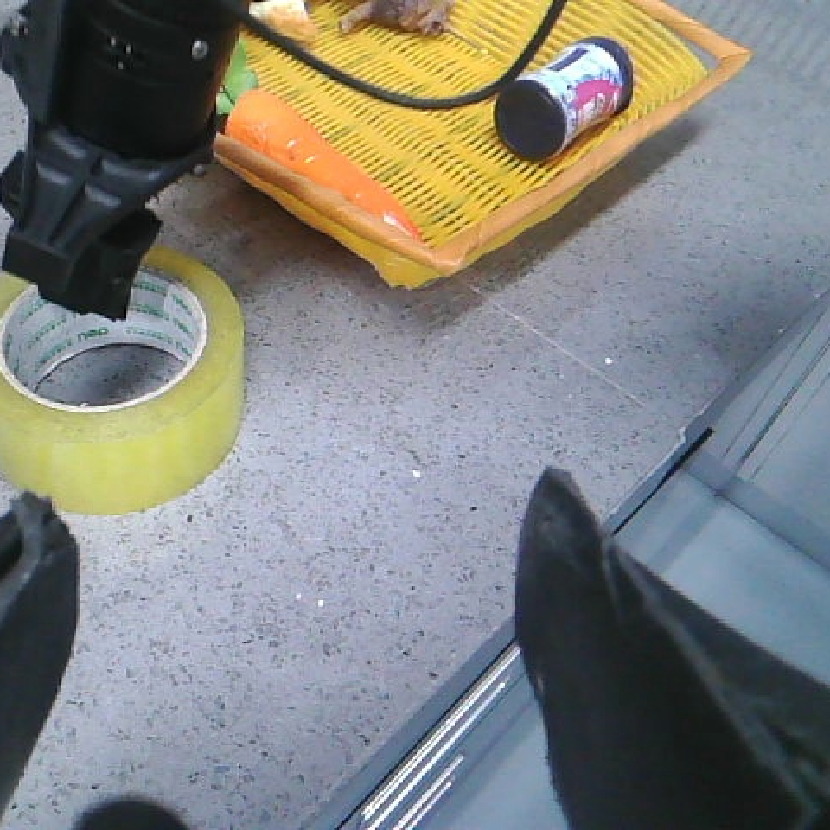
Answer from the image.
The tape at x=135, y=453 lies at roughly 12.3 inches from the camera.
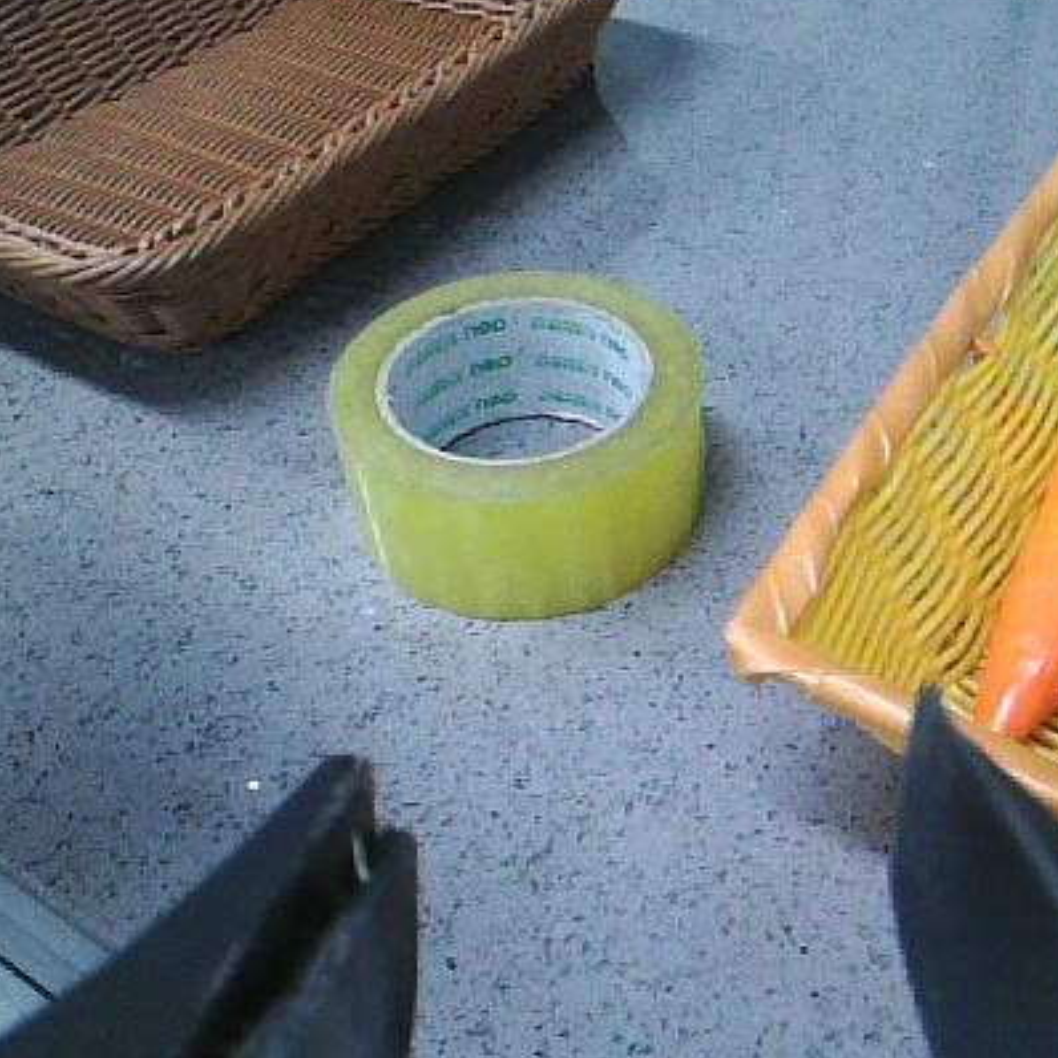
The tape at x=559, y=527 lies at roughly 14.1 inches from the camera.
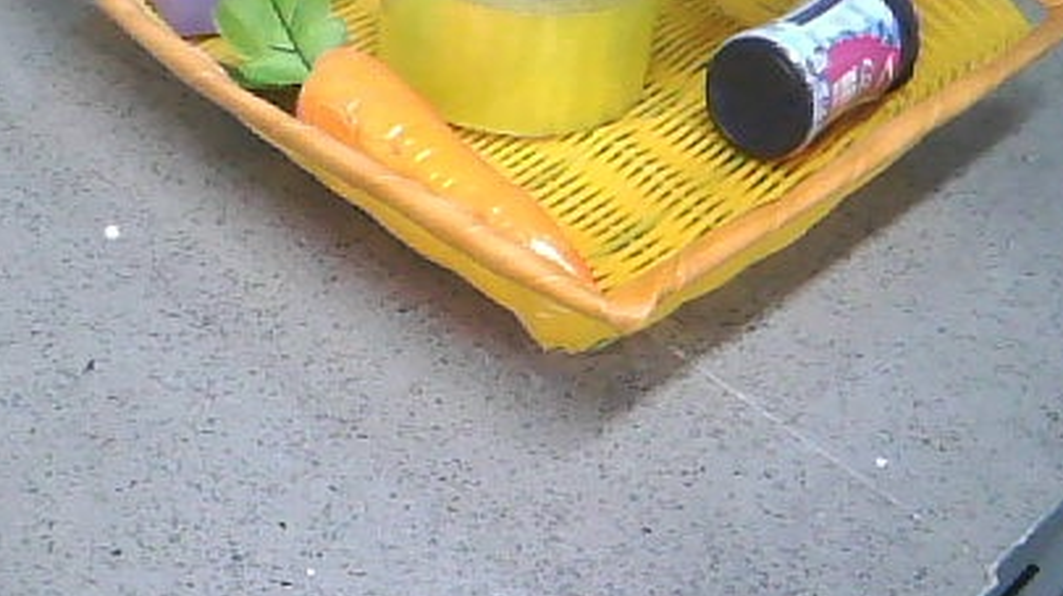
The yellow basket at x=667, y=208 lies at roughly 18.7 inches from the camera.
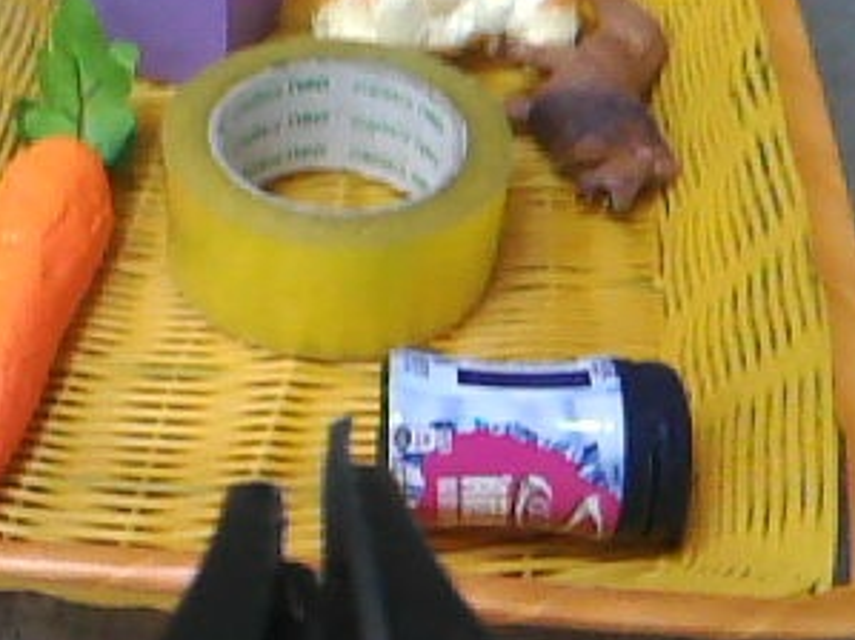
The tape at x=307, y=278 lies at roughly 16.1 inches from the camera.
